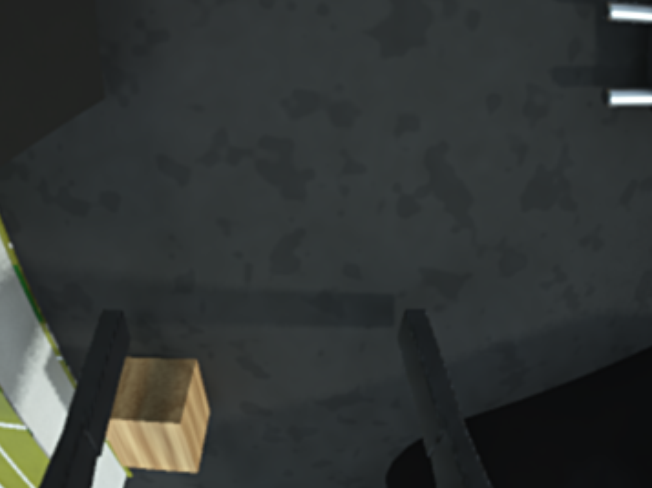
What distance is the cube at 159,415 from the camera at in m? about 0.109 metres
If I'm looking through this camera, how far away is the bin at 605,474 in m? about 0.108 metres
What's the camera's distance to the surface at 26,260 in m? about 0.108 metres
